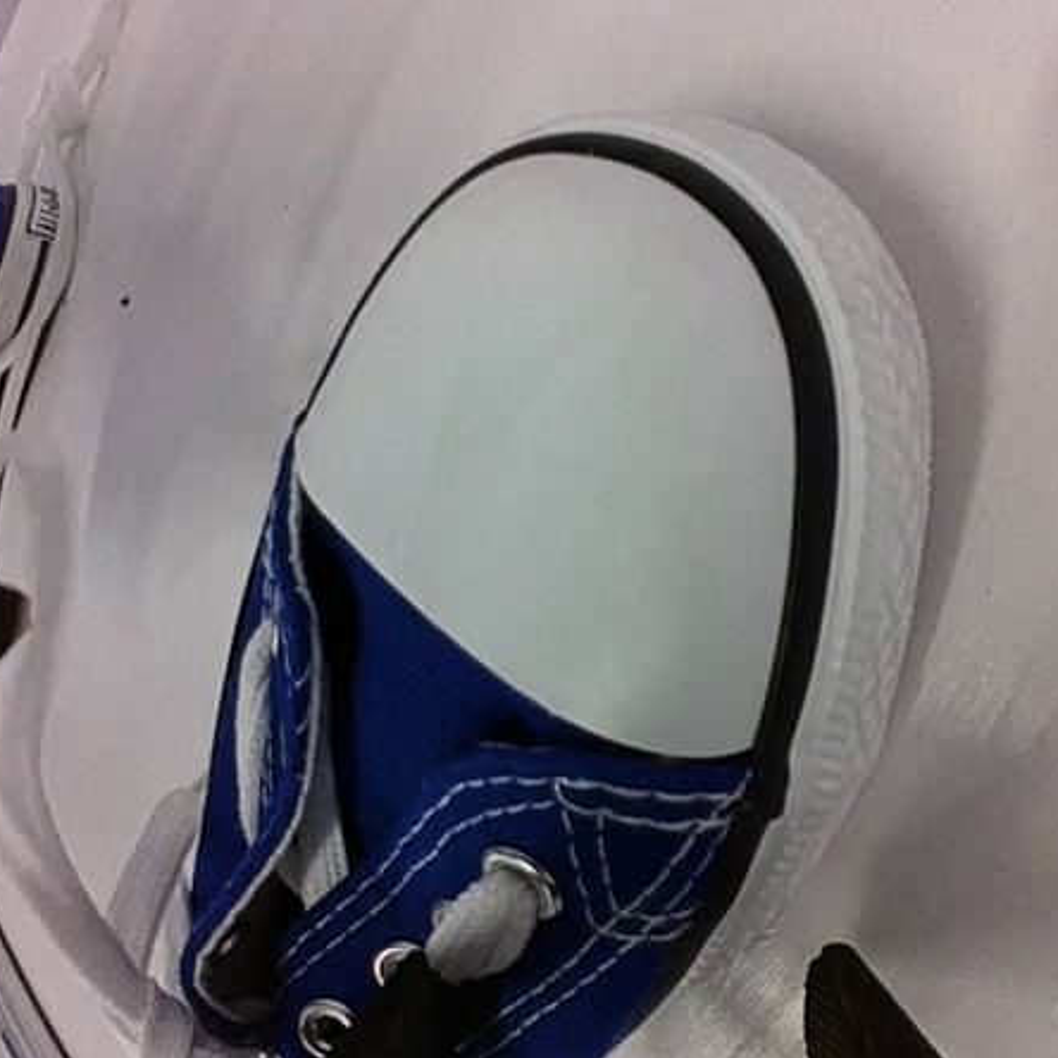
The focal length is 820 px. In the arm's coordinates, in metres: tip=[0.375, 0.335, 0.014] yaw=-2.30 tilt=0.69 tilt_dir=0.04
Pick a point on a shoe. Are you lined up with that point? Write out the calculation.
Shoe: pixel (573, 620)
Where the gripper would land, going straight down: (651, 979)
Gap right in the picture ≈ 0.008 m (as if seen from straight overhead; perspective puts the point's pixel left of the landing spot)
Gap up in the picture ≈ 0.046 m
Picture right, in the arm's axes = (cos(yaw), sin(yaw)) = (cos(-2.30), sin(-2.30)) = (-0.666, -0.746)
Picture up, in the arm's axes = (-sin(yaw), cos(yaw)) = (0.746, -0.666)
Move = gap right * picture right + gap up * picture up = 0.008 * (-0.666, -0.746) + 0.046 * (0.746, -0.666) = (0.029, -0.037) m
New position = tip + move = (0.375, 0.335) + (0.029, -0.037) = (0.404, 0.298) m
Distance to move = sqrt(0.029^2 + (-0.037)^2) = 0.047 m
Lined up (within 0.02 m)? 0.047 >= 0.02, so no
